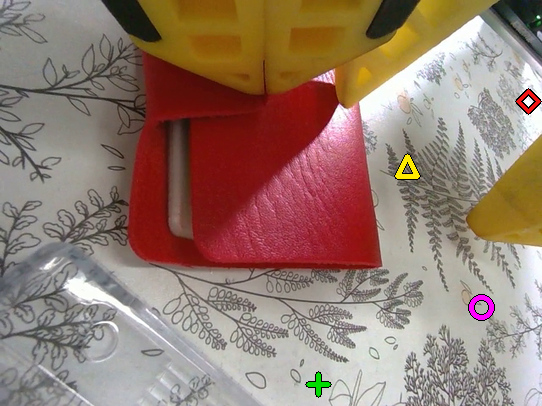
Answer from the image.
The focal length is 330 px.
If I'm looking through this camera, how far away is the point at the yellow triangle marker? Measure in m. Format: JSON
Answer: {"result_m": 0.157}
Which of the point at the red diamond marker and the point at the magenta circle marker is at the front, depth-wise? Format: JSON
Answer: {"result": "point at the magenta circle marker"}
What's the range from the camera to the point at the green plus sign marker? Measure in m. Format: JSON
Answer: {"result_m": 0.098}
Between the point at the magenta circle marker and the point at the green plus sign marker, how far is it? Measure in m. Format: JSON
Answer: {"result_m": 0.111}
